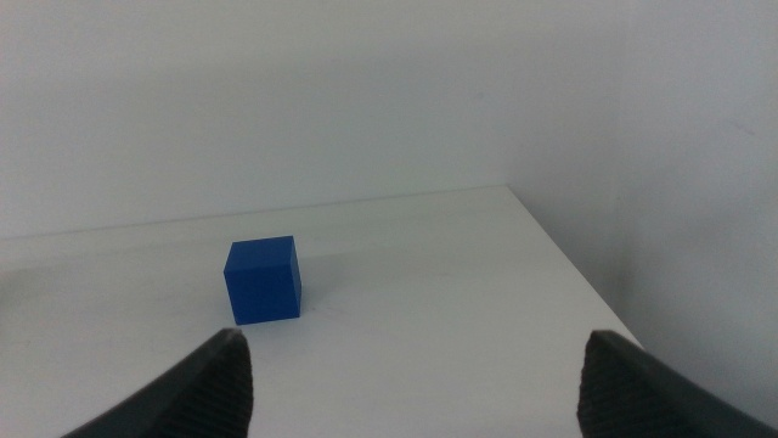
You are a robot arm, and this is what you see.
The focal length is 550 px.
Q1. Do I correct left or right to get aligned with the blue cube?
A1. Left, as far as I can tell.

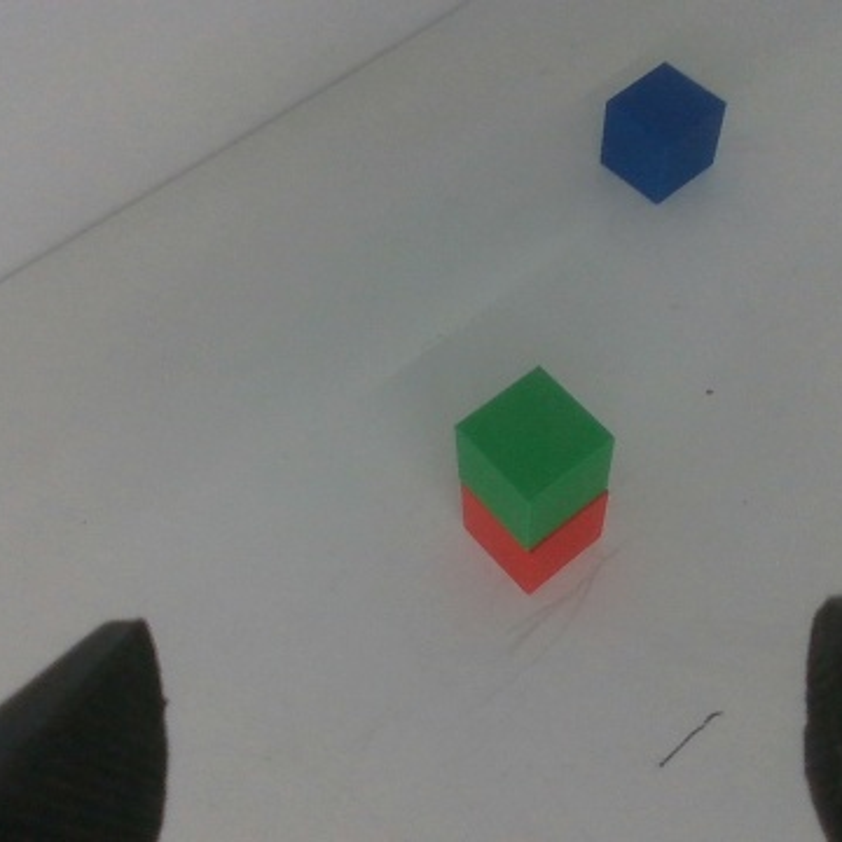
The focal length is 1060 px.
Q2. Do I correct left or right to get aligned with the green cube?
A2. Right, as far as I can tell.

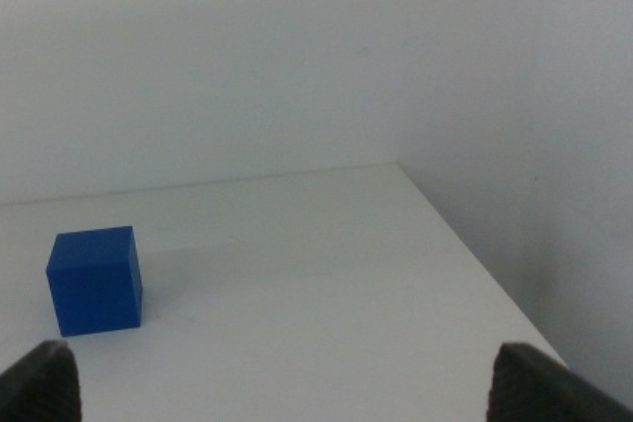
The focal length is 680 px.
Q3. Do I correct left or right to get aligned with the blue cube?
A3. Left, as far as I can tell.

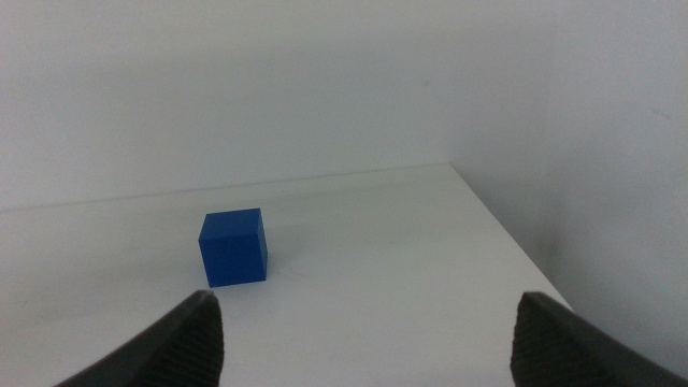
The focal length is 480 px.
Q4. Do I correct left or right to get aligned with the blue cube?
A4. Left, as far as I can tell.

